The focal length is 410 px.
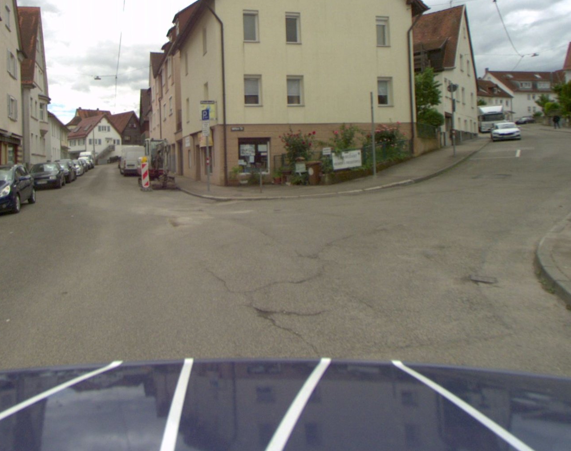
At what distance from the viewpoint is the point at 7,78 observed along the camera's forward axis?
20994 mm

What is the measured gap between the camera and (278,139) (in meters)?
19.1

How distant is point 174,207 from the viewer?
1271 cm

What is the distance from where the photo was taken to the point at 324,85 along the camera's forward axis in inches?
773

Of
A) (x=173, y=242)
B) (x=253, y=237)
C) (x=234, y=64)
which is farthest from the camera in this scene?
(x=234, y=64)

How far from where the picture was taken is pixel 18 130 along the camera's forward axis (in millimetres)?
23790

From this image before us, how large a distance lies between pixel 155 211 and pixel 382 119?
542 inches

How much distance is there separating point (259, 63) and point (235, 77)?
1.37 m

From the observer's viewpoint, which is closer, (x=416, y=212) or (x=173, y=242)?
(x=173, y=242)

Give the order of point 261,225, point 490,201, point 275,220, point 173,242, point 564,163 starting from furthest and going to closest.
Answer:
point 564,163
point 490,201
point 275,220
point 261,225
point 173,242

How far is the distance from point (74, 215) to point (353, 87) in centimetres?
1492

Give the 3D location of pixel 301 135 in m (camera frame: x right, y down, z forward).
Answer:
(0.58, -3.62, 16.56)

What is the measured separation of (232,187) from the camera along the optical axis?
18.1 meters

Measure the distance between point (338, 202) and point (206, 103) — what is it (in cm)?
1037

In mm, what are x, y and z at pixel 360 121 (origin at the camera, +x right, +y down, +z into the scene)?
(3497, -5146, 20704)

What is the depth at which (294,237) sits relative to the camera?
315 inches

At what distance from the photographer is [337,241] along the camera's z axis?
7786 millimetres

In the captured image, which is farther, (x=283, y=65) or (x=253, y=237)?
(x=283, y=65)

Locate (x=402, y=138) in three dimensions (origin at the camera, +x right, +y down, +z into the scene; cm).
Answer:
(533, -421, 2068)

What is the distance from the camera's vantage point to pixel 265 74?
18.3 meters

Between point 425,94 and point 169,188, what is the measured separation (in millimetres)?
15976

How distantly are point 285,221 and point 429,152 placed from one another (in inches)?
672

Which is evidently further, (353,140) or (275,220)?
(353,140)
